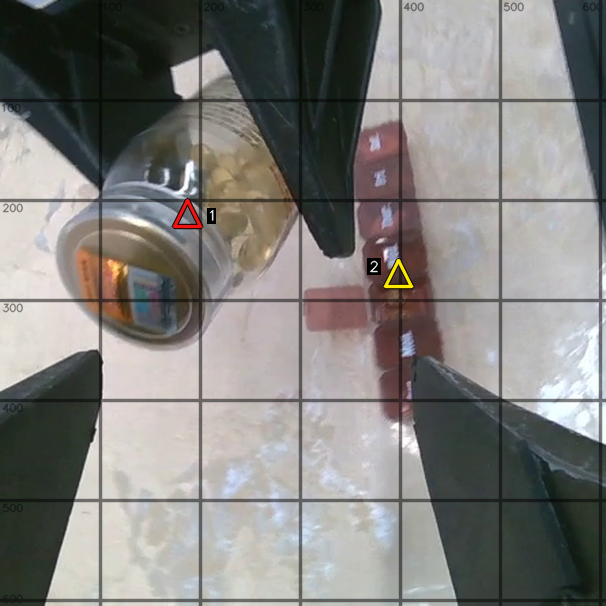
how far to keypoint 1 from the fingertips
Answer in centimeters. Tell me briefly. That's about 5.3 cm.
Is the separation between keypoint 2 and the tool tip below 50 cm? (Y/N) Y
